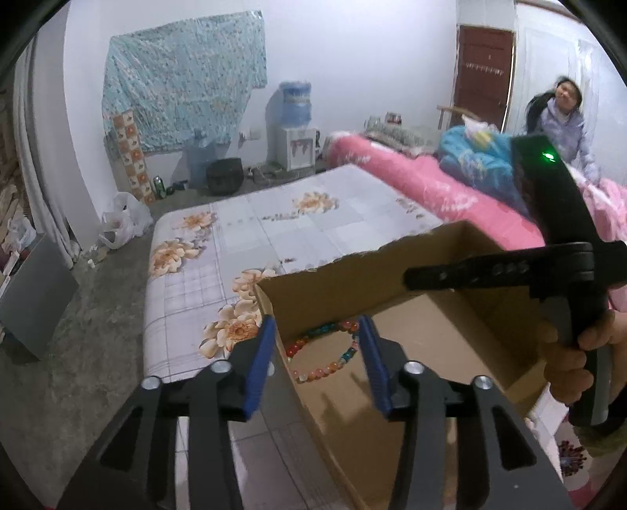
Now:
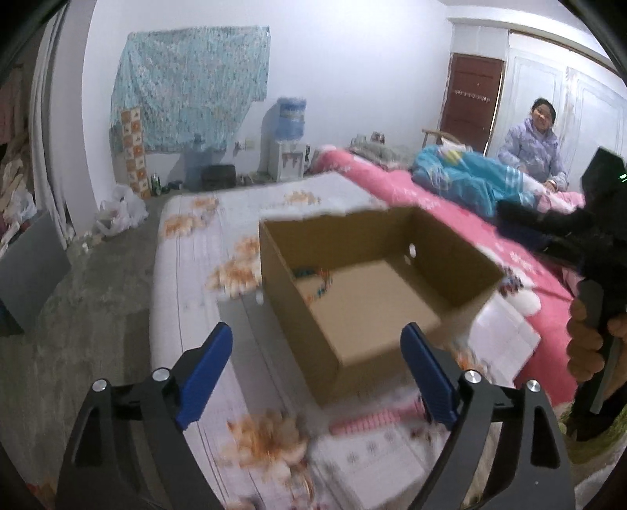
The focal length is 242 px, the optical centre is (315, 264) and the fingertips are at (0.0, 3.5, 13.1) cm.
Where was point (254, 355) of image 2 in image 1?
[268, 448]
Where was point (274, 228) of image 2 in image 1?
[273, 289]
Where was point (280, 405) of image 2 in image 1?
[302, 507]
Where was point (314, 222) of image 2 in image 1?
[331, 267]
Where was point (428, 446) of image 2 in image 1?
out of view
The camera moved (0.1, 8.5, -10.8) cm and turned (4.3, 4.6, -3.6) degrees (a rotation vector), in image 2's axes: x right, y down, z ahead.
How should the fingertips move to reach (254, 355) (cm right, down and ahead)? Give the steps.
Same point in image 1: (268, 448)
Lens distortion: too large to triangulate
Depth ≈ 28.0 cm
Right of the camera ≈ -7.5 cm
Down from the camera ≈ 11.4 cm
Offset = (right, down, depth) - fingertips = (-7.5, 11.4, 28.0) - (0.0, 3.5, 13.1) = (-7.5, 7.9, 14.9) cm
Would closing now pinch that exact spot? no
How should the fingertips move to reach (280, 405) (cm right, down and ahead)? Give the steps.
Same point in image 1: (302, 507)
Lens distortion: too large to triangulate
Depth ≈ 23.5 cm
Right of the camera ≈ -3.9 cm
Down from the camera ≈ 15.7 cm
Offset = (right, down, depth) - fingertips = (-3.9, 15.7, 23.5) - (0.0, 3.5, 13.1) = (-3.9, 12.2, 10.4) cm
Would closing now pinch that exact spot? no
